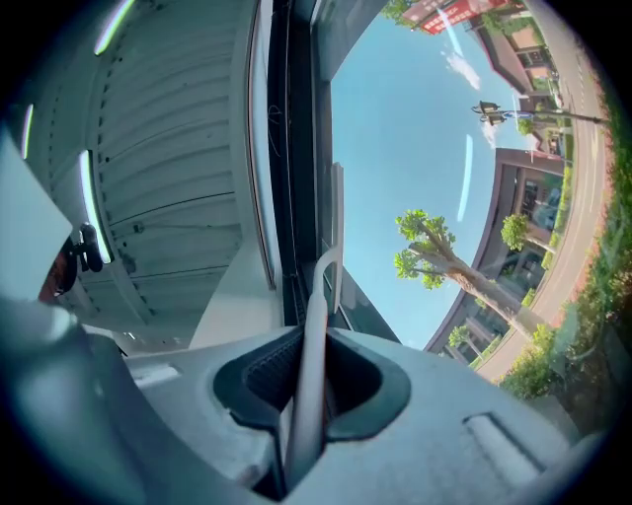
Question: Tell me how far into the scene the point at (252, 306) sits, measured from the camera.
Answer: Around 0.363 m.

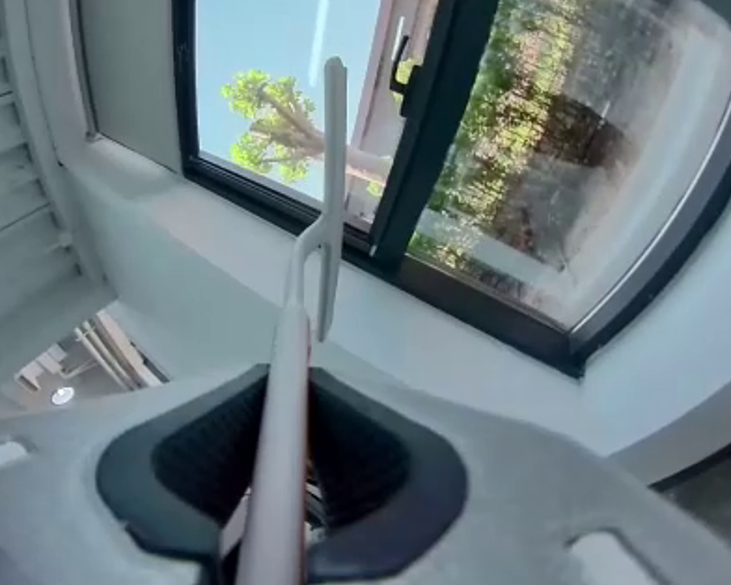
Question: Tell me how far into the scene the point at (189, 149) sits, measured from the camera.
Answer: Around 0.748 m.

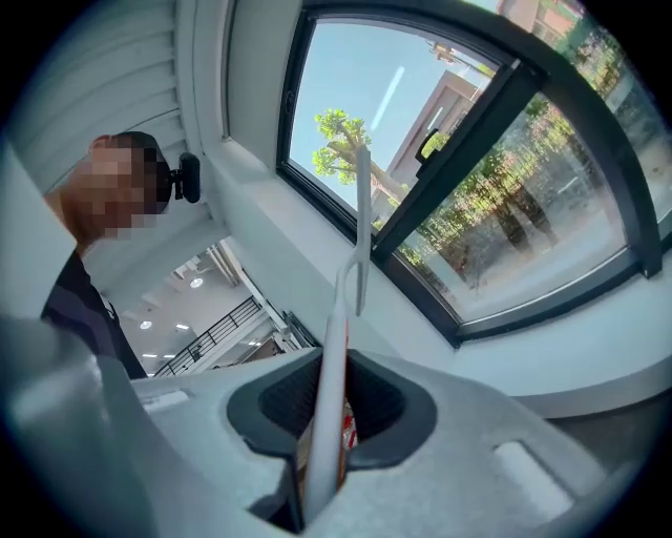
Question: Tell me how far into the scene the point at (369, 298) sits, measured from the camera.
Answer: Around 0.638 m.

